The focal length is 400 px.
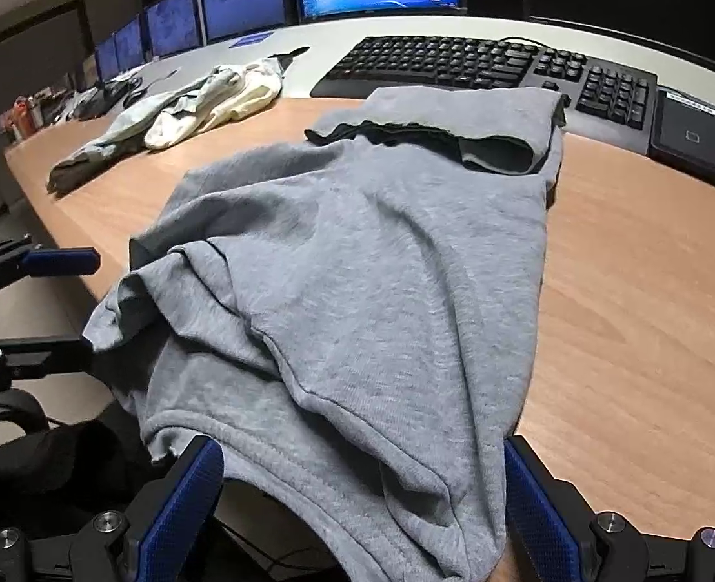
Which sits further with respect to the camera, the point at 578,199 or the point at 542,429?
the point at 578,199

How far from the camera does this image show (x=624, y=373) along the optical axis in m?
0.143

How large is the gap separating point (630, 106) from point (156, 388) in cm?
47.9

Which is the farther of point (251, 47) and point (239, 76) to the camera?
point (251, 47)

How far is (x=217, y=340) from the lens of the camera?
15.7 cm

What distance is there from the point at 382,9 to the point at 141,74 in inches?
37.53

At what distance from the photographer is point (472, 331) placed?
13.9 centimetres

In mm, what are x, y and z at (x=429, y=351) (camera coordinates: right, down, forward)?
(25, 21, 138)

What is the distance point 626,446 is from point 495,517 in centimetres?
7.2

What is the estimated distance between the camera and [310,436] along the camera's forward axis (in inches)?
5.09

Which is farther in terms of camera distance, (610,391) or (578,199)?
(578,199)

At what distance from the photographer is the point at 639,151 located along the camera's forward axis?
0.293 metres

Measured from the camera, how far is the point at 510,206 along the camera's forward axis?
20.7cm

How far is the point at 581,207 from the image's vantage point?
22.9 centimetres

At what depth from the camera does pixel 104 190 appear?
1.299 ft

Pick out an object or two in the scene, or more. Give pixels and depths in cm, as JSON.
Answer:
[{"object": "desk", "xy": [684, 311], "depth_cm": 16.0}]

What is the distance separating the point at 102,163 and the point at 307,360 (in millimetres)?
519

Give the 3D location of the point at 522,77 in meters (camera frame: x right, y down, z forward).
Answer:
(0.189, -0.251, 0.391)
